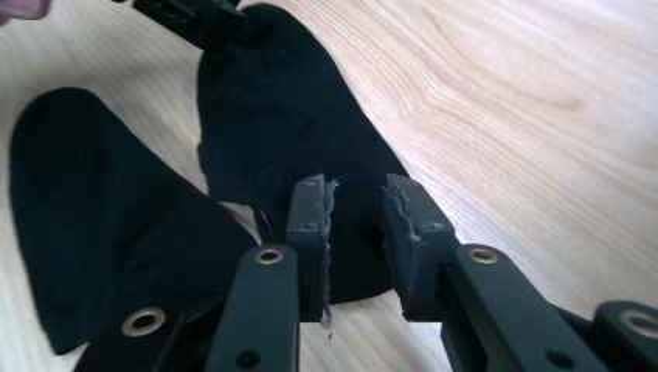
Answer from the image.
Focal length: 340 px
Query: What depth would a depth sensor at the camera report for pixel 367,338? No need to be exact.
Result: 5 inches
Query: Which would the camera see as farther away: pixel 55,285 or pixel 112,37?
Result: pixel 112,37
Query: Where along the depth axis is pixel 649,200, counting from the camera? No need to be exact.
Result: 5 inches
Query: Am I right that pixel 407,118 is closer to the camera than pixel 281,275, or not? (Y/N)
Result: N
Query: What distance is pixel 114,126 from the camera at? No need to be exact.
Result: 7 inches
